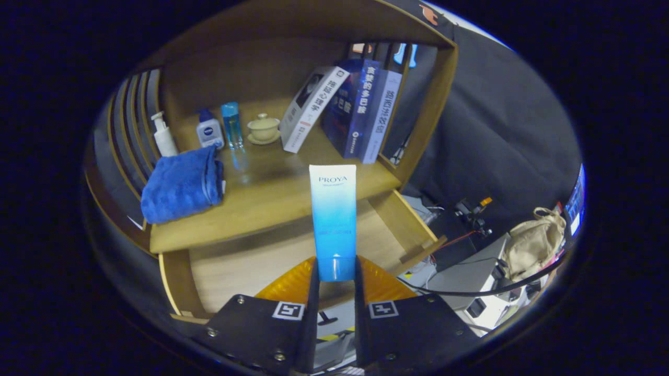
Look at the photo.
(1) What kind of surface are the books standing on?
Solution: A wooden shelf
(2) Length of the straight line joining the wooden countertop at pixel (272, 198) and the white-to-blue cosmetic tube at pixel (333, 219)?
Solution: approx. 17.5 cm
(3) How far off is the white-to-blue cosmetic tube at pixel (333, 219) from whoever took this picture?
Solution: approx. 13.7 cm
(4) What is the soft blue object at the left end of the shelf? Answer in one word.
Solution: Towel
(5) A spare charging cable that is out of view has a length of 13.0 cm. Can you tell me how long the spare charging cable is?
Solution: The spare charging cable is 13.0 cm long.
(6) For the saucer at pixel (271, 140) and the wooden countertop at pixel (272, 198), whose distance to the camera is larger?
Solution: the saucer
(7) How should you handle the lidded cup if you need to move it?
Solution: Lift it slowly and keep it level, supporting it from below so the lid doesn't slide off.
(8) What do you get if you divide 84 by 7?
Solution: Dividing 84 by 7 gives 12.
